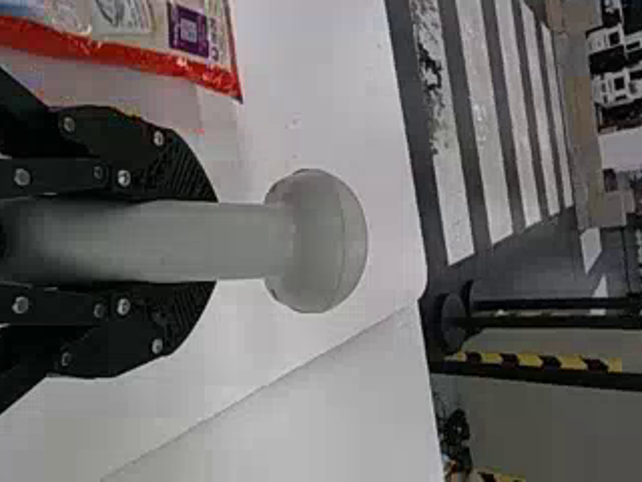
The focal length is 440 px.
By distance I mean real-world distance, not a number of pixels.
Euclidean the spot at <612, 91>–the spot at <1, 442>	935 cm
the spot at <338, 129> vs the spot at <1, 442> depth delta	23 cm
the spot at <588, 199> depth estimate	585 cm
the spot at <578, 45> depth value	634 cm
